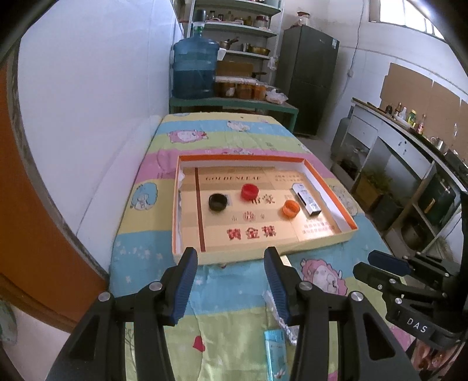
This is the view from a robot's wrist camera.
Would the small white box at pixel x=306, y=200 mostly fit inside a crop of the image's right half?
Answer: yes
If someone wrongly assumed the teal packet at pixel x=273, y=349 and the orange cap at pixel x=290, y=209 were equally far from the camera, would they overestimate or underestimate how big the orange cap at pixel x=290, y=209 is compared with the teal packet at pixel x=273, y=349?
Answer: underestimate
